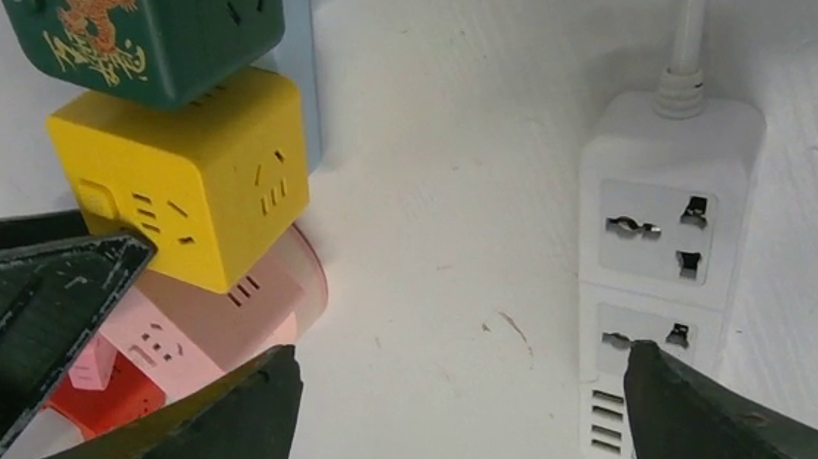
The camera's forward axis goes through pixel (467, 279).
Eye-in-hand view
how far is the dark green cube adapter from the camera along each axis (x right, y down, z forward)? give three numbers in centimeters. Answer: (-8.2, -7.0, 16.2)
